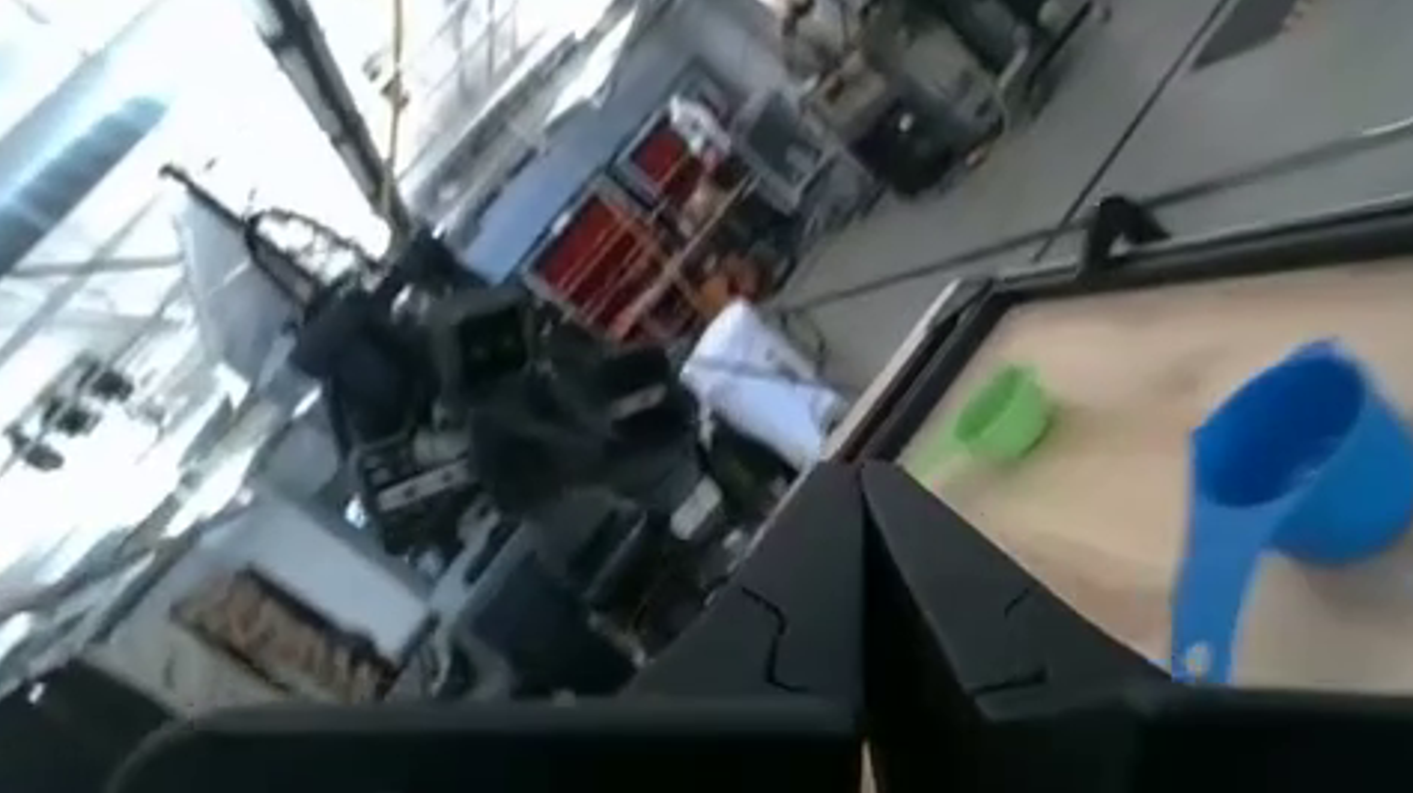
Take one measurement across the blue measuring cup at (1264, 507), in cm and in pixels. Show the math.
Real size: about 9.7 cm
Endpoints: (1176, 580), (1388, 406)
Size in pixels = sqrt((1388 - 1176)^2 + (580 - 406)^2) = 274 px
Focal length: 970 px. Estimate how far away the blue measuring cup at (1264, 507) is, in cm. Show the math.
Depth = focal length * real size / size in pixels = 970 * 9.7 / 274 = 34.3 cm
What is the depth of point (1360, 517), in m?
0.34
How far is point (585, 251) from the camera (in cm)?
560.1
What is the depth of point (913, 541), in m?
0.08
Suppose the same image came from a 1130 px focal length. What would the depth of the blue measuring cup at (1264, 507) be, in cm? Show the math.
Depth = focal length * real size / size in pixels = 1130 * 9.7 / 274 = 40.0 cm
